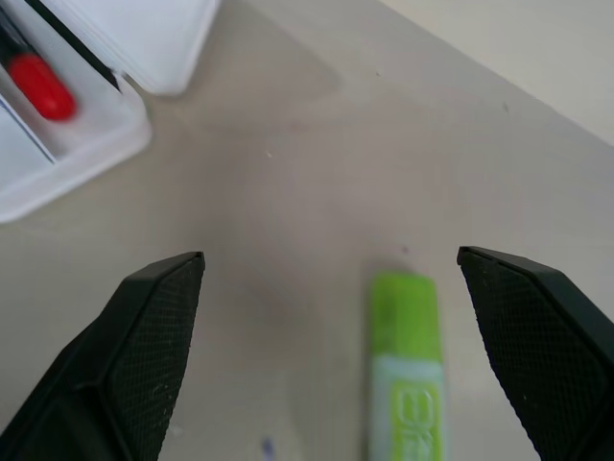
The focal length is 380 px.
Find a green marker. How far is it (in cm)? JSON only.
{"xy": [408, 420], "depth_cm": 14.0}
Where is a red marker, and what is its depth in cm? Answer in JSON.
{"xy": [29, 74], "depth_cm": 17.9}
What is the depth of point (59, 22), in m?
0.20
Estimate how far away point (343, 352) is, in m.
0.15
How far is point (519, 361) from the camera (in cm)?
7.4
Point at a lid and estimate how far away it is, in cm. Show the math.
Location: (404, 298)
Opposite edges: (406, 274), (406, 357)
Apparent size = 357 − 274 = 83 px
Real size ≈ 3.5 cm
Depth = focal length × real size / apparent size = 380 × 3.5 / 83 = 16.0 cm
